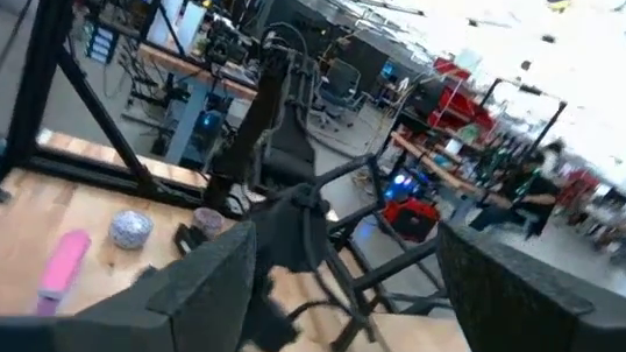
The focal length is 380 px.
In this picture, how far from the camera is the spot at pixel (382, 338)?
A: 0.81 metres B: 0.48 metres
Answer:
B
In this picture, how far from the camera is the spot at pixel (418, 225)?
A: 3.57 metres B: 2.29 metres
Answer:
A
In this picture, how far from the camera is the spot at pixel (86, 223)?
A: 1.27 metres B: 5.25 metres C: 2.58 metres D: 0.62 metres
Answer:
D
In this picture, how far from the camera is the spot at pixel (99, 42)?
A: 2.00 metres B: 2.88 metres
Answer:
A
In this picture, how far from the camera is the spot at pixel (100, 51)?
A: 2.02 metres B: 0.34 metres C: 0.62 metres D: 1.12 metres
Answer:
A
